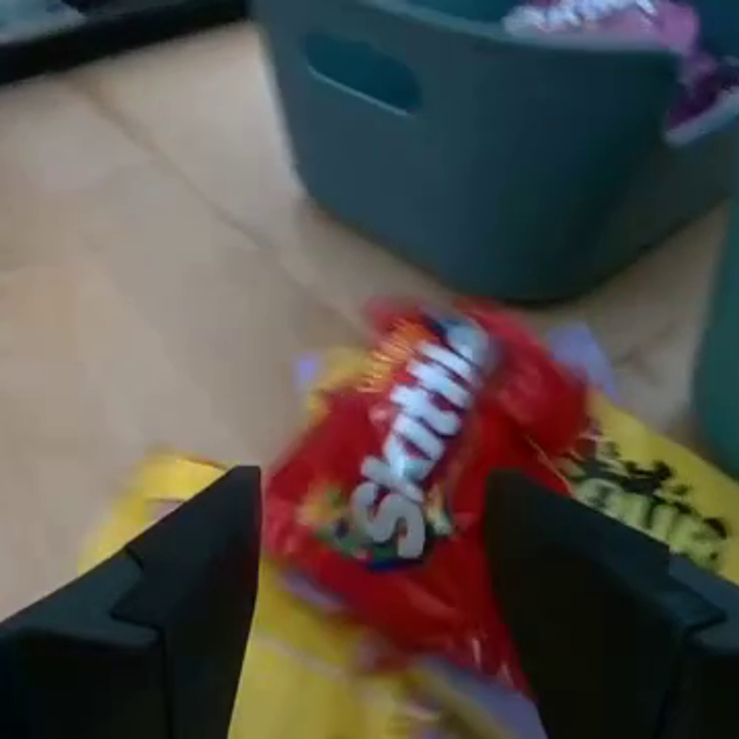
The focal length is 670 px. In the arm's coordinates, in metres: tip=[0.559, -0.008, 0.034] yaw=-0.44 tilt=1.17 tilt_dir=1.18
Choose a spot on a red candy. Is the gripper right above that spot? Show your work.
Red candy: pixel (460, 409)
Spot straight below the gripper: (374, 501)
Offset right in the picture ≈ 0.017 m
Offset up in the picture ≈ 0.019 m
Picture right, in the arm's axes = (cos(yaw), sin(yaw)) = (cos(-0.44), sin(-0.44)) = (0.905, -0.426)
Picture up, in the arm's axes = (-sin(yaw), cos(yaw)) = (0.426, 0.905)
Move = offset right * picture right + offset up * picture up = 0.017 * (0.905, -0.426) + 0.019 * (0.426, 0.905) = (0.023, 0.010) m
Goal = tip + move = (0.559, -0.008) + (0.023, 0.010) = (0.582, 0.002) m
Distance to move = sqrt(0.023^2 + 0.010^2) = 0.025 m
Lined up (within 0.02 m)? 0.025 >= 0.02, so no
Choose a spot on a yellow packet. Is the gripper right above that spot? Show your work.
Yellow packet: pixel (310, 698)
Spot straight below the gripper: (374, 501)
Offset right in the picture ≈ -0.013 m
Offset up in the picture ≈ -0.023 m
Picture right, in the arm's axes = (cos(yaw), sin(yaw)) = (cos(-0.44), sin(-0.44)) = (0.905, -0.426)
Picture up, in the arm's axes = (-sin(yaw), cos(yaw)) = (0.426, 0.905)
Move = offset right * picture right + offset up * picture up = -0.013 * (0.905, -0.426) + (-0.023) * (0.426, 0.905) = (-0.022, -0.015) m
Goal = tip + move = (0.559, -0.008) + (-0.022, -0.015) = (0.537, -0.023) m
Distance to move = sqrt((-0.022)^2 + (-0.015)^2) = 0.027 m
Lined up (within 0.02 m)? 0.027 >= 0.02, so no
